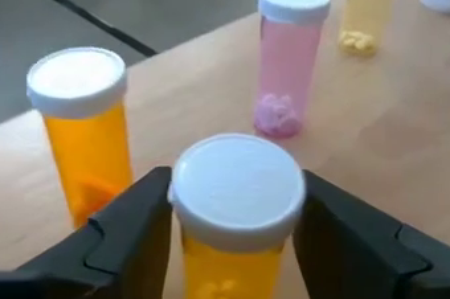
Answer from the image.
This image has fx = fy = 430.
**Question:** Estimate the sideways and vertical offset of the white cap at (234, 184) from the gripper's line of sight. [centimeters]
**Answer:** 0.3 cm left and 1.4 cm up

